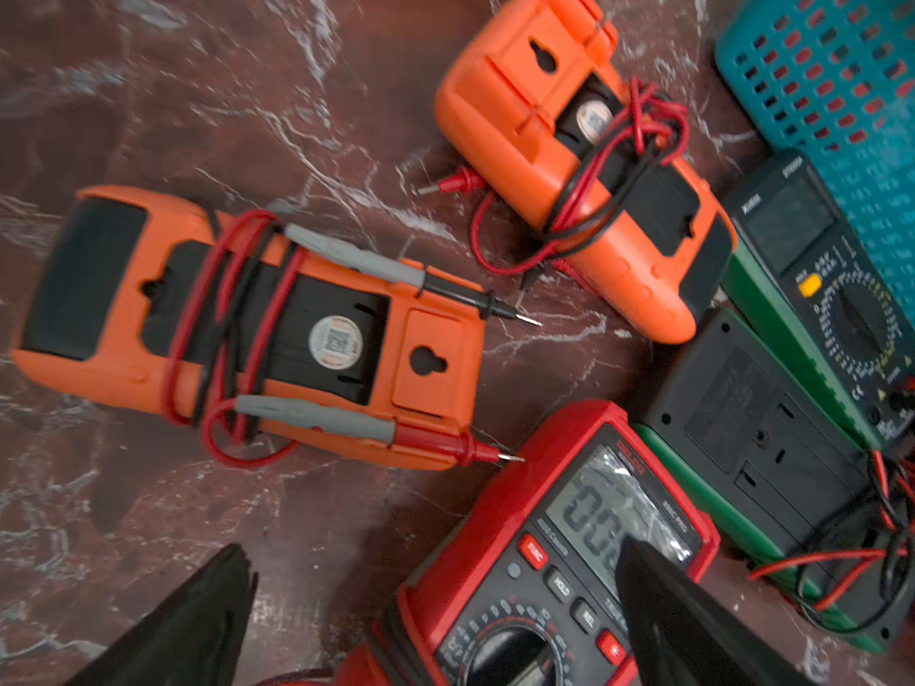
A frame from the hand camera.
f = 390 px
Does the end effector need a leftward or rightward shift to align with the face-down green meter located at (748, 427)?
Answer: right
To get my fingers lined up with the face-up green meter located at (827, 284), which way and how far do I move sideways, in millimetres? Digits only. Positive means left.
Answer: -232
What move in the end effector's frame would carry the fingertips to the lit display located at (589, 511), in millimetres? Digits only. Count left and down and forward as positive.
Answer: [-63, 41, 48]
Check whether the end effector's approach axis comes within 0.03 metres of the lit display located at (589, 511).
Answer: No.
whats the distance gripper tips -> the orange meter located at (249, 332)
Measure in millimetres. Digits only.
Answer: 99
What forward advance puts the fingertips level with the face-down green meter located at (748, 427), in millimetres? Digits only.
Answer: 97
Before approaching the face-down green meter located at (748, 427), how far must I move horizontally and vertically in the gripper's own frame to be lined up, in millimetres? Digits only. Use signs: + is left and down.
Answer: [-162, 40]
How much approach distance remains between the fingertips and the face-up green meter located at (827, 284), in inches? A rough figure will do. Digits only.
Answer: 6
